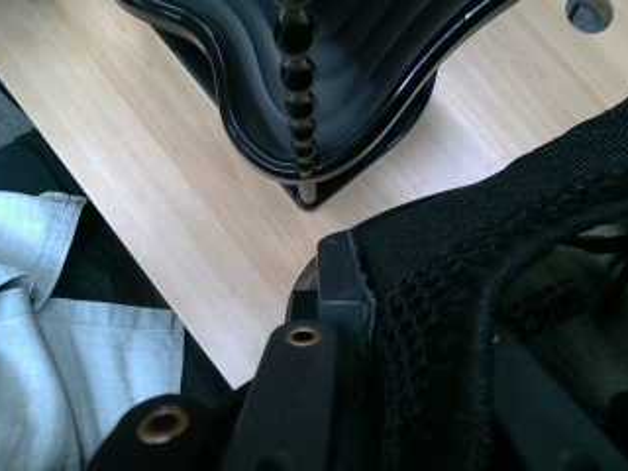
**Which is closer to the camera if you compare point (x=167, y=77) and point (x=228, y=93)?**
point (x=228, y=93)

**Point (x=167, y=77) to point (x=128, y=183), how far in cm?**
11.4 centimeters

**Could you estimate how far point (x=128, y=183) is from the camera in cm?**
41.5 centimeters

**What's the distance to point (x=2, y=173) from the camera position in cm?**
49.9 centimeters

